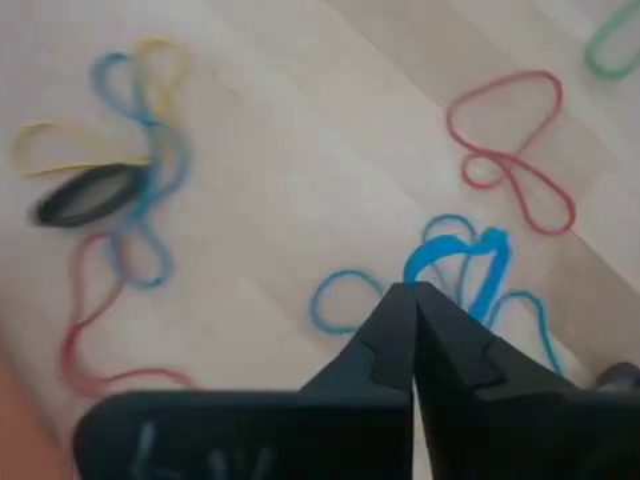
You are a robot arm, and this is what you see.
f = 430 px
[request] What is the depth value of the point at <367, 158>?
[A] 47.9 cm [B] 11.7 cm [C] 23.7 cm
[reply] C
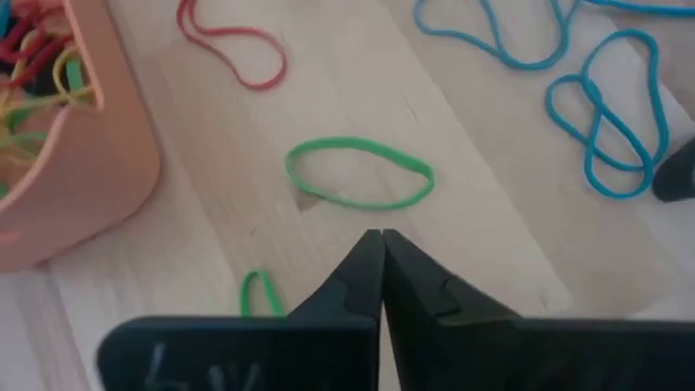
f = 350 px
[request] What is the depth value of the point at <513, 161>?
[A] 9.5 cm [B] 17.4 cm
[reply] B
